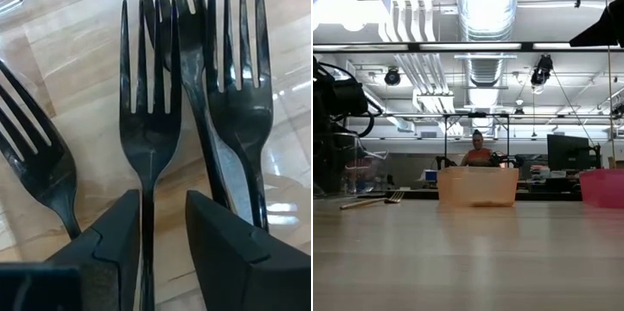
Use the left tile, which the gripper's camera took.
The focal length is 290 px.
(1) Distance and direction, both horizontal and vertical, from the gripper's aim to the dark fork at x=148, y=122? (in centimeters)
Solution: 0.6 centimeters left and 2.7 centimeters up should do it.
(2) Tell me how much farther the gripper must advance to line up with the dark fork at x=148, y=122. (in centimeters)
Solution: That'd be 1.5 centimeters.
